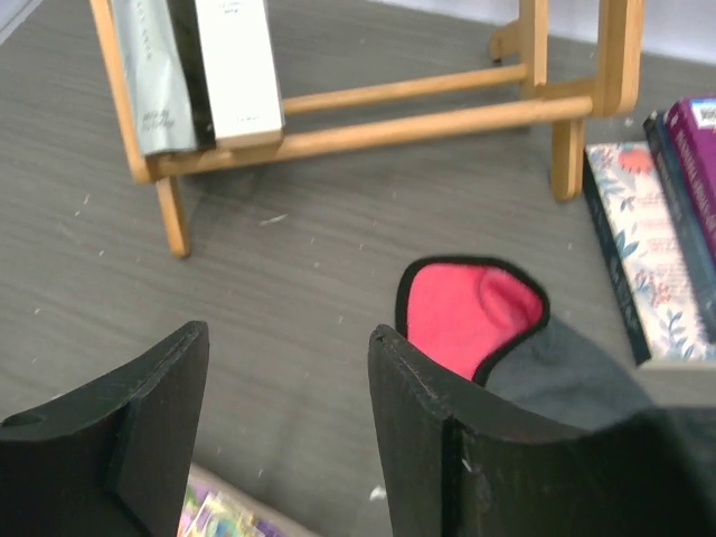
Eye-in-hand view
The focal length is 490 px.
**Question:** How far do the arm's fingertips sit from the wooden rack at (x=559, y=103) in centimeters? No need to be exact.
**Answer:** 33 cm

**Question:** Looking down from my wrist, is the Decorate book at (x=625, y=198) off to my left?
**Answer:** No

